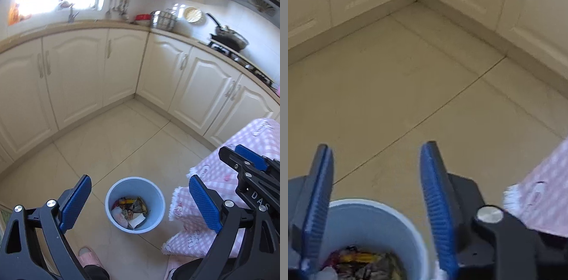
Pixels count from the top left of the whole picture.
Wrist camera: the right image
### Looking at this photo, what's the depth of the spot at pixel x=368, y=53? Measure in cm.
116 centimetres

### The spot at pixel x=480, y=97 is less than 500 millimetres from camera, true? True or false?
false

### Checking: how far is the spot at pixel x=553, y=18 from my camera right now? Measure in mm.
957 millimetres

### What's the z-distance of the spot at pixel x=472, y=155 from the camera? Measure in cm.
97 centimetres

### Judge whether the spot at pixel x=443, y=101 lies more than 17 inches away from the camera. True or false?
true

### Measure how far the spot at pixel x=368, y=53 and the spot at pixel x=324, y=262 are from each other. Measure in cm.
76 centimetres

